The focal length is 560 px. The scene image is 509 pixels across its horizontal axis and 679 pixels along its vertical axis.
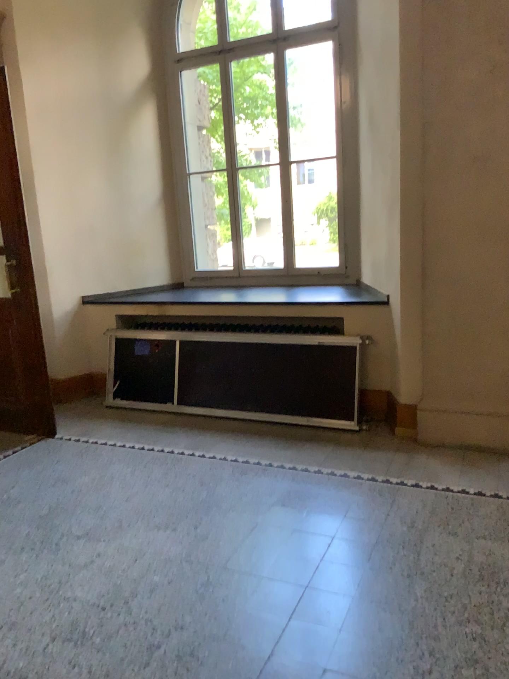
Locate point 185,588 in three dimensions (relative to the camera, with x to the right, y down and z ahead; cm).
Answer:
(-29, 109, 237)

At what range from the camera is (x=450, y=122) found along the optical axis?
3266mm

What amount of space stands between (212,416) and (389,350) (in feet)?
4.90

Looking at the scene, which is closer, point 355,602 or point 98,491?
point 355,602

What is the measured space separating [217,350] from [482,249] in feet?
7.01

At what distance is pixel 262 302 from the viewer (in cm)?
450

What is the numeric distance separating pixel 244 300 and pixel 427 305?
1569mm

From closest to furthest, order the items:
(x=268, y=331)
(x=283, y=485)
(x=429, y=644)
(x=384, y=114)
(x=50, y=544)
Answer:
(x=429, y=644), (x=50, y=544), (x=283, y=485), (x=384, y=114), (x=268, y=331)

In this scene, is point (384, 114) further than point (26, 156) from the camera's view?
No

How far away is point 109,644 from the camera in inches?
81.9

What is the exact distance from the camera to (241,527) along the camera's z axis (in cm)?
283

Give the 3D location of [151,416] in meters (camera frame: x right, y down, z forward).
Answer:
(-0.85, 0.70, 4.64)

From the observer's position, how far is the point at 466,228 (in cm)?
334

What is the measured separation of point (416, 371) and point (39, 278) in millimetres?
2947

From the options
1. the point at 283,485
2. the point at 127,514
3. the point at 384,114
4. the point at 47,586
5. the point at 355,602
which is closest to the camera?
the point at 355,602

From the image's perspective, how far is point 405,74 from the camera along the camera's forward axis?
3344 mm

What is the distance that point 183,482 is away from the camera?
3.38m

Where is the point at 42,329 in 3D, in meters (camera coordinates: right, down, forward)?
(-1.85, -0.03, 4.90)

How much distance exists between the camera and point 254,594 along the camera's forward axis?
232 centimetres

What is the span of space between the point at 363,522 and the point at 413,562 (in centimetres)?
39

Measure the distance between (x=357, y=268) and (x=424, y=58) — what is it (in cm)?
157

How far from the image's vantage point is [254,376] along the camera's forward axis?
173 inches
